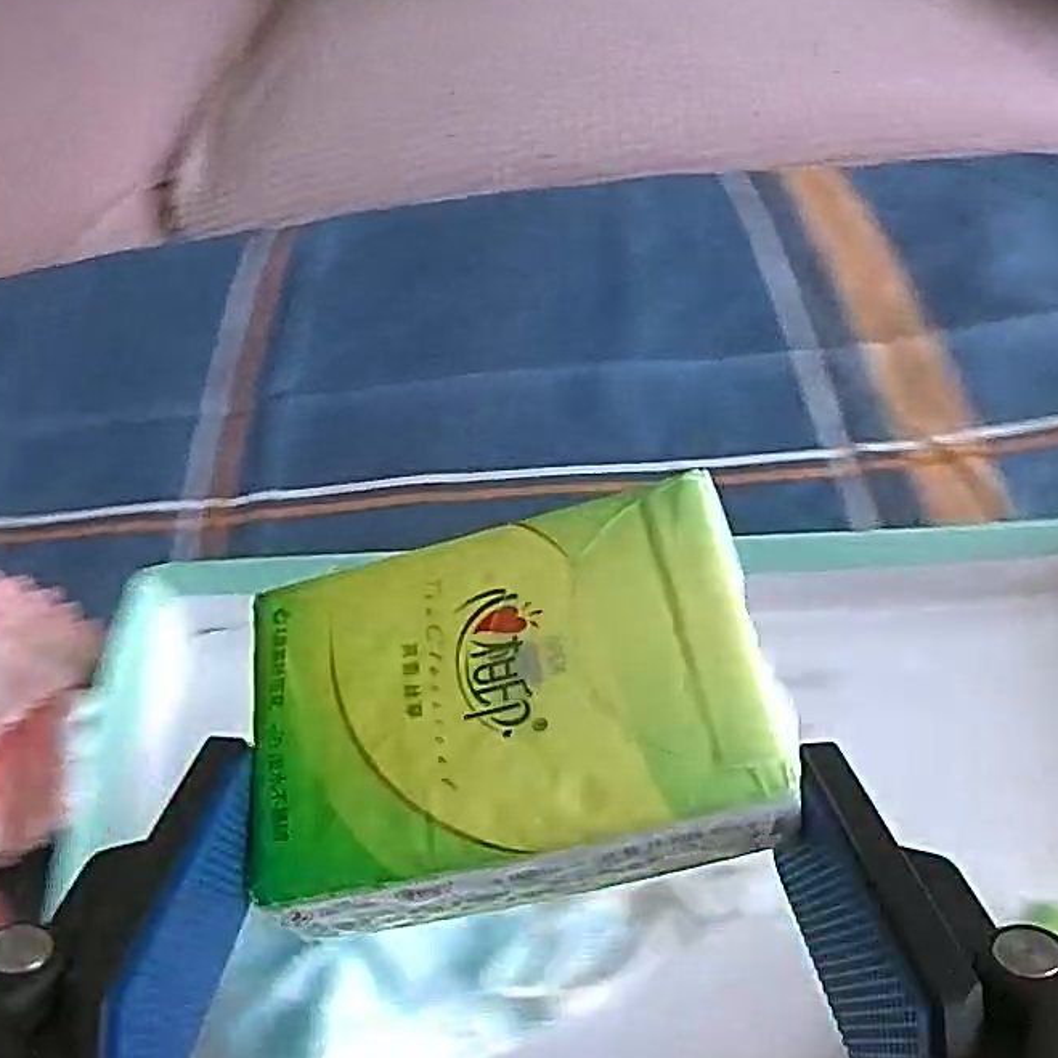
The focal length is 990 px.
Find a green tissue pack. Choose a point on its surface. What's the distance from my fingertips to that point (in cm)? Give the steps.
Where the fingertips would meet: pixel (518, 768), depth ≈ 12.9 cm
Green tissue pack: pixel (533, 707), depth ≈ 10.6 cm
Forward = object depth − fingertip depth = 10.6 − 12.9 = -2.3 cm
Right of the fingertips ≈ 0.1 cm
Down from the fingertips ≈ -1.3 cm
Total distance = √(forward² + right² + down²) = √((-2.3)² + 0.1² + (-1.3)²) = 2.6 cm
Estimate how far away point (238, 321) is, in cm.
35.4
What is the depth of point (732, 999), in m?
0.188
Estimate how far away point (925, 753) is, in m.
0.216
